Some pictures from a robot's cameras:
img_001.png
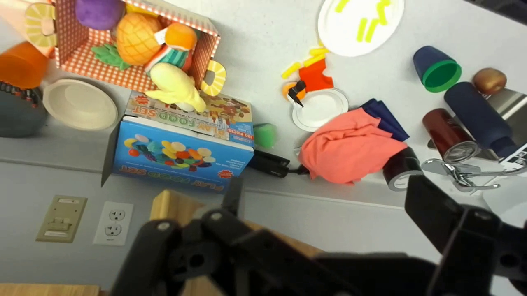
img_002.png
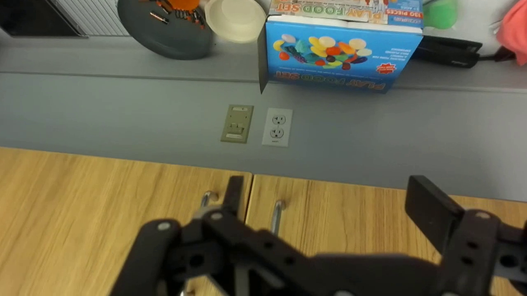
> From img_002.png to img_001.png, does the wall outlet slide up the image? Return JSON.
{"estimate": "no"}
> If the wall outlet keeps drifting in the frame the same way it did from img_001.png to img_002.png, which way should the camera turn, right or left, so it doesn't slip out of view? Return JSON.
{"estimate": "right"}
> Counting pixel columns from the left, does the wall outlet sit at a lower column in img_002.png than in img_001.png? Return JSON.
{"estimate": "no"}
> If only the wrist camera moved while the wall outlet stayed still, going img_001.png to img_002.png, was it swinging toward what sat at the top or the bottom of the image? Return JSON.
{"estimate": "the bottom"}
